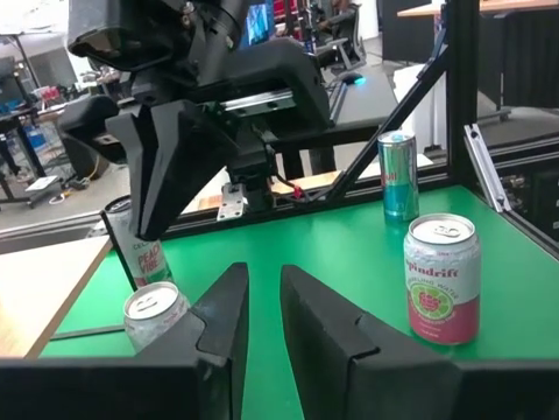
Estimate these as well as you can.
Operator: What is the distance between the camera and the silver-topped can at (396, 141) (millimeters)?
Robot: 551
Operator: how long the silver-topped can at (396, 141) is (millimeters)?
Robot: 139
